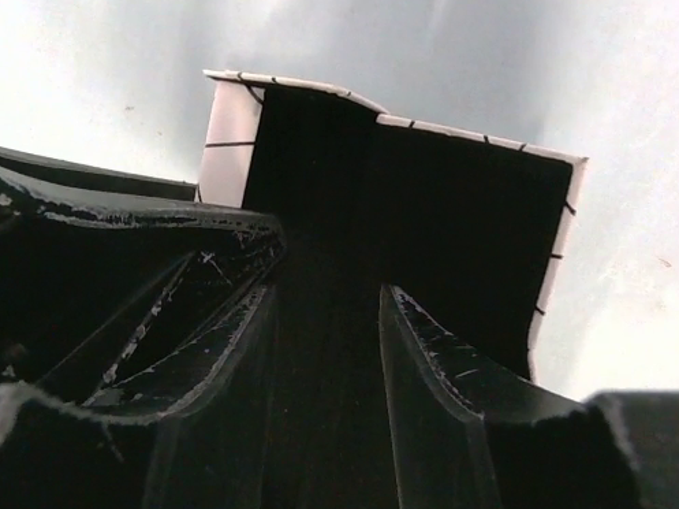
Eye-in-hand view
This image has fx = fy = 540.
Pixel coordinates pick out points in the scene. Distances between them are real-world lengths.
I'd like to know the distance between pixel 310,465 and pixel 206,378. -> 9.5 cm or so.
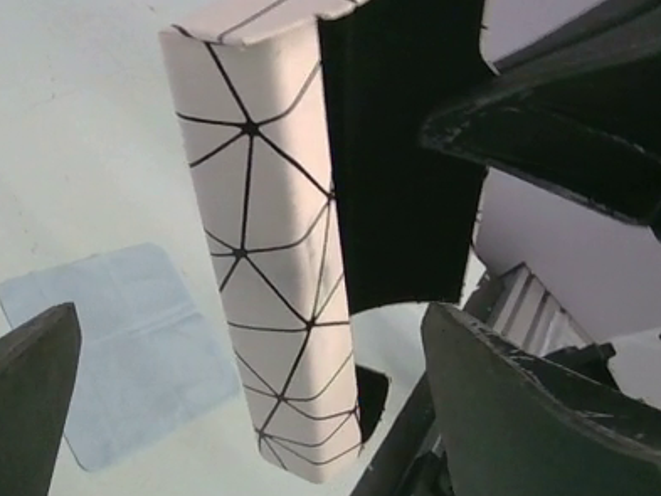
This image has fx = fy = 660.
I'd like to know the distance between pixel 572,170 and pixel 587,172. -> 0.5 cm or so.
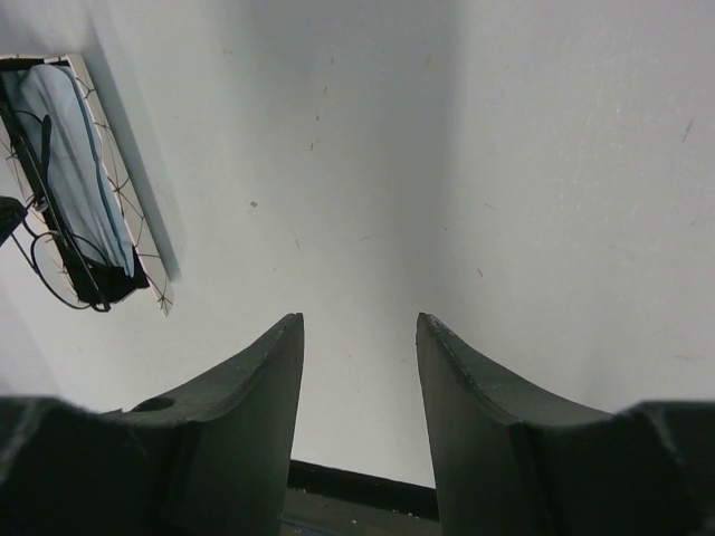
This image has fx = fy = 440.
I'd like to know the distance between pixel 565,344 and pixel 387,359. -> 11.5 cm or so.
